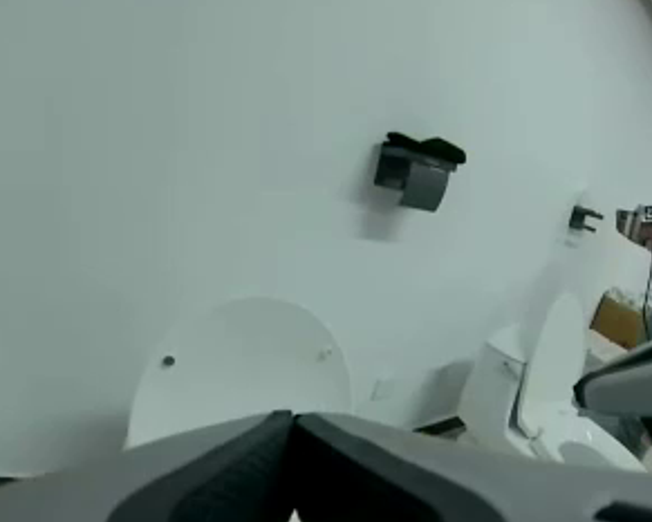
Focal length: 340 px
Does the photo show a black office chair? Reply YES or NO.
NO.
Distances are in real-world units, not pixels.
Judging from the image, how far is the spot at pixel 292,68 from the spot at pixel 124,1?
Approx. 379mm.
